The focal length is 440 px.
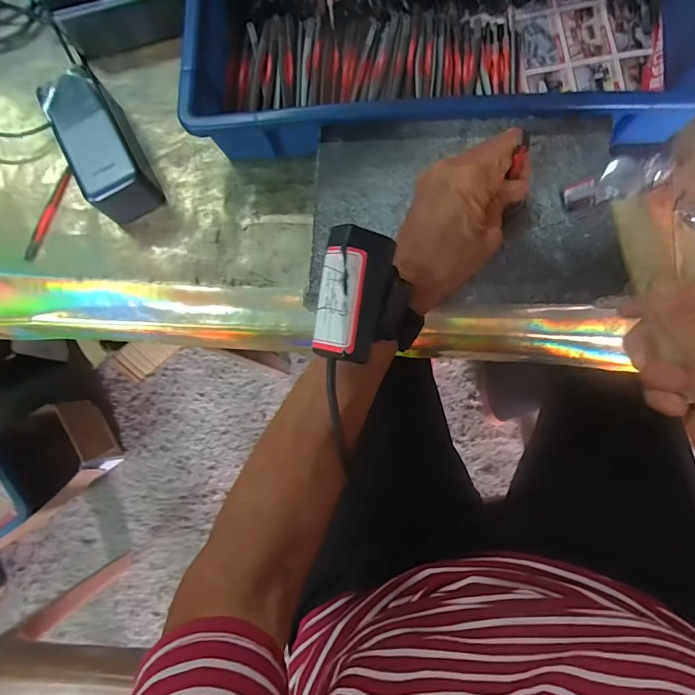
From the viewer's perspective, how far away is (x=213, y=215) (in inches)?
16.49

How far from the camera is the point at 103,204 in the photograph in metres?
0.38

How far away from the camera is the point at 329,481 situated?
26.2 centimetres

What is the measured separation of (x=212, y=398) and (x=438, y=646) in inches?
29.92

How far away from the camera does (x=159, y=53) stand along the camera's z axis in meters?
0.47

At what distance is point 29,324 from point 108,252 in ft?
0.39

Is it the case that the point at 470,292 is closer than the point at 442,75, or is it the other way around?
the point at 470,292

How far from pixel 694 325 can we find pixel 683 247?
182mm

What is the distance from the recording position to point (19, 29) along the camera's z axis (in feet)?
1.50

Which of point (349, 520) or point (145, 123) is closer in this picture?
point (349, 520)

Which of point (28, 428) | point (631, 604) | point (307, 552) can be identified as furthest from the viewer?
point (28, 428)

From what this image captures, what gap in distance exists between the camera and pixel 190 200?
0.42 metres

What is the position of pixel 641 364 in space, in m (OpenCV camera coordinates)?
(0.180, 0.010, 0.272)

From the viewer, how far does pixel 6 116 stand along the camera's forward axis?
0.44m

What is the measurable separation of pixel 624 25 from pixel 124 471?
1045 mm

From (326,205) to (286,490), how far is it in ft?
0.72

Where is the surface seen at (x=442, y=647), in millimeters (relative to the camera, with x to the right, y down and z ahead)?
(53, 169, 250)

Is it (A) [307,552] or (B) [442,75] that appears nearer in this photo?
(A) [307,552]

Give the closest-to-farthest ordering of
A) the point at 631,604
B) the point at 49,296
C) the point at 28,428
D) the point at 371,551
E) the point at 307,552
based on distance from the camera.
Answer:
the point at 307,552
the point at 631,604
the point at 371,551
the point at 49,296
the point at 28,428

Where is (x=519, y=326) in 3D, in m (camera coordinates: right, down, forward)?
(0.151, -0.019, 0.390)

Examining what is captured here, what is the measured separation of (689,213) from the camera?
0.39 metres

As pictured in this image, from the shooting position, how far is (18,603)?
87.4 centimetres

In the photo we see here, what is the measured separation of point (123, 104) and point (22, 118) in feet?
0.34
